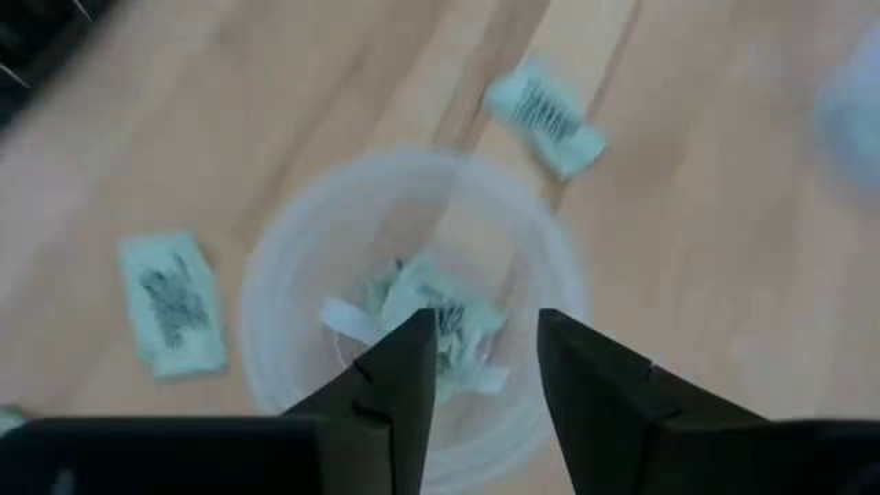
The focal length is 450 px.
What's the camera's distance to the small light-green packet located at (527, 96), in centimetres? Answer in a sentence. The range from the camera to the small light-green packet located at (527, 96) is 21.7 cm.
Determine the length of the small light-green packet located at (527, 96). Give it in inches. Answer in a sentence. The estimate for the length of the small light-green packet located at (527, 96) is 2.4 in.
